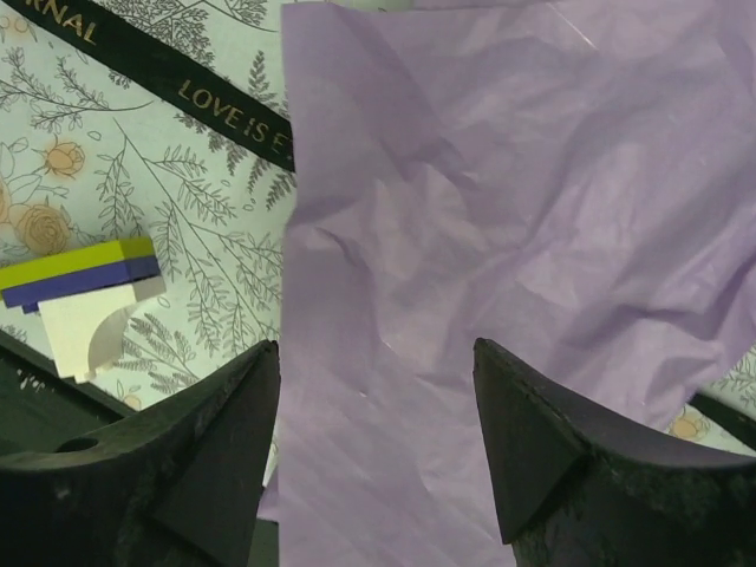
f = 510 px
[request] Which side, left or right, should the arm veer to avoid clipping the paper at x=587, y=174?
[reply] Left
[request] If this photo were rotated 180 degrees, which side would the paper at x=587, y=174 be on, right or left?
[reply] Left
